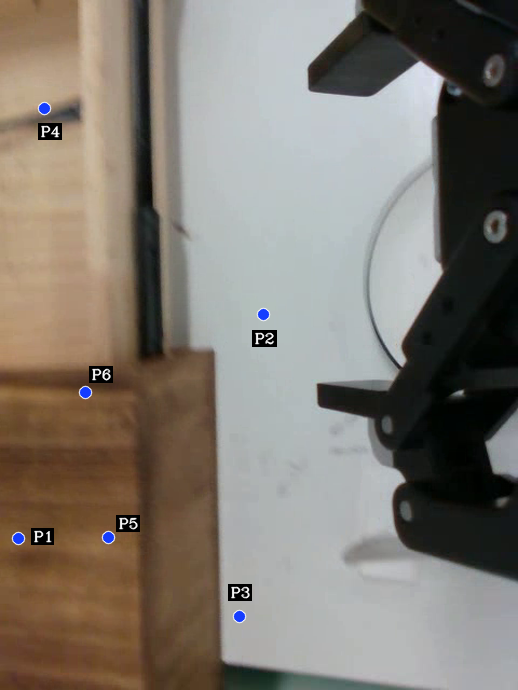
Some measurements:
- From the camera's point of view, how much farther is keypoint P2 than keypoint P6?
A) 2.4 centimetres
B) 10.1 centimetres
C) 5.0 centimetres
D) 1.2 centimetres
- B
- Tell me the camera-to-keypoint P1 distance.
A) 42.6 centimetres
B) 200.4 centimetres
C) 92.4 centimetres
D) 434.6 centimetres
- A
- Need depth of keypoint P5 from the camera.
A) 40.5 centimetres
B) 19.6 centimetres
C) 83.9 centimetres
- A
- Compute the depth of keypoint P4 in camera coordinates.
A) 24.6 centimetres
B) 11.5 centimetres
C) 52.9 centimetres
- C
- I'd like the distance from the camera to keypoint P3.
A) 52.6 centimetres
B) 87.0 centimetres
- A
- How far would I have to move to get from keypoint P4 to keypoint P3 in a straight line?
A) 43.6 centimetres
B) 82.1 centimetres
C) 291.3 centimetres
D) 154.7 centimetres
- A
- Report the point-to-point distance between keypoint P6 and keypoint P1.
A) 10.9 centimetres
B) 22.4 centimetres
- A
